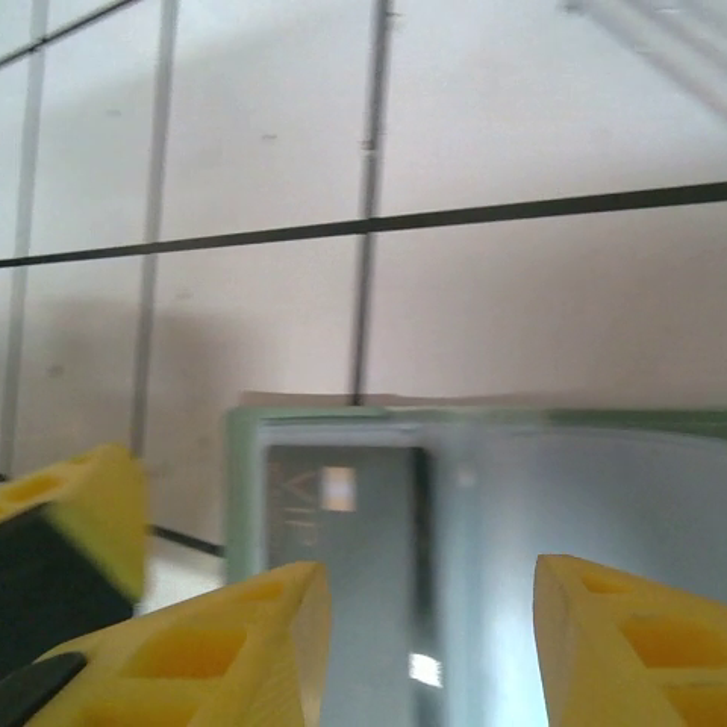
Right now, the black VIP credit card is six centimetres from the gripper tips.
